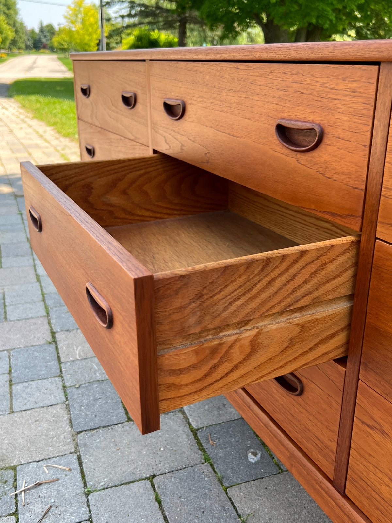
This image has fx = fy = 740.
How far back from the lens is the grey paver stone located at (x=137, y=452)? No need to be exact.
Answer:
Around 132 centimetres.
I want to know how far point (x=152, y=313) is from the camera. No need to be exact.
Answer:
Around 84 centimetres.
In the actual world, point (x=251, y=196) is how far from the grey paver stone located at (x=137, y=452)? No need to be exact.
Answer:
Around 52 centimetres.
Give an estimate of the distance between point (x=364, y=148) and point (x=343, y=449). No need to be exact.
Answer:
Around 44 centimetres.
